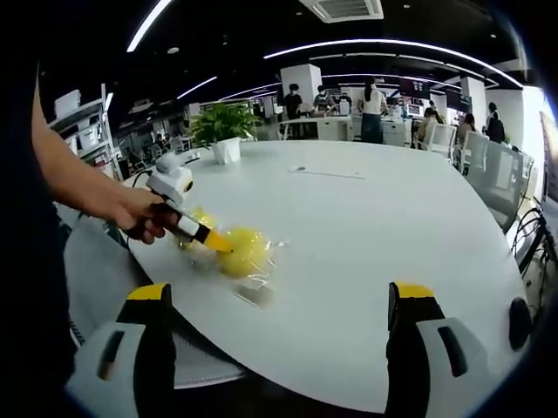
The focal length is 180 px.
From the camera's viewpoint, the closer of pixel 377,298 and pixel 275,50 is pixel 377,298.
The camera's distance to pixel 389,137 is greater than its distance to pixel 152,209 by 2.19 m.
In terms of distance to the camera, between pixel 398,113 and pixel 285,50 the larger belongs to pixel 398,113.
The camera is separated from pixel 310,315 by 0.20 m.
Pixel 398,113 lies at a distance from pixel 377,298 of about 5.83 m.
